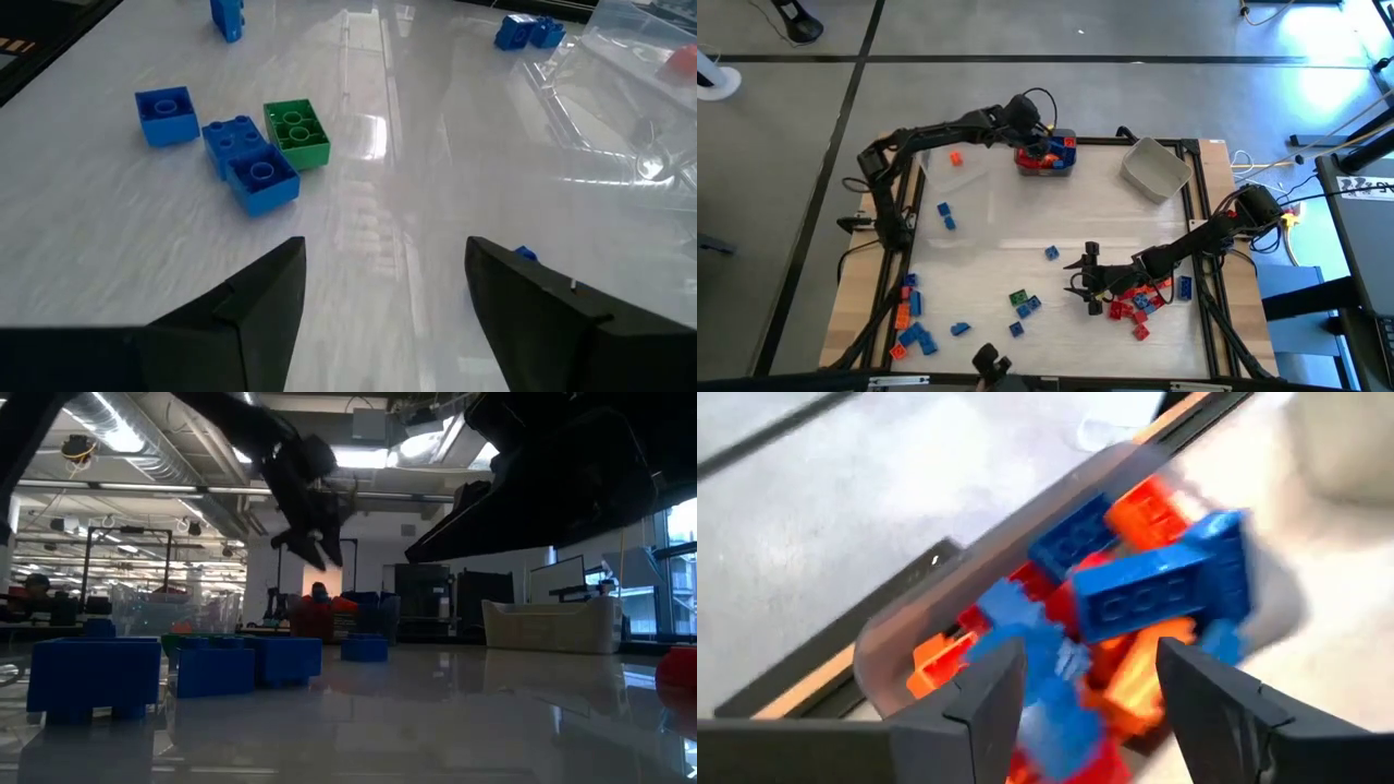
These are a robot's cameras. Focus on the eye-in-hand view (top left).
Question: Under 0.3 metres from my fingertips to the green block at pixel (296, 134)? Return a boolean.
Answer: true

